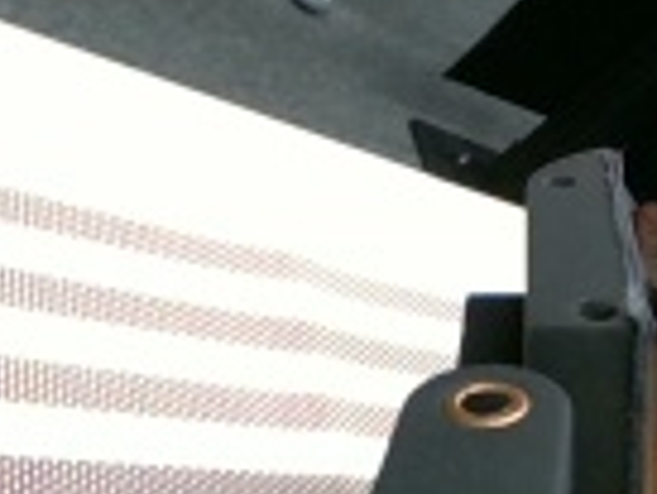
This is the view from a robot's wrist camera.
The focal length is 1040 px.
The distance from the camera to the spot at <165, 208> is 11.6 inches.
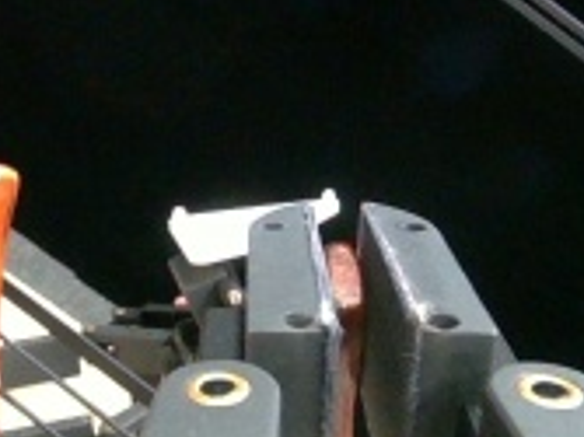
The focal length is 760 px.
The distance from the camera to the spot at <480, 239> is 50.8 inches.
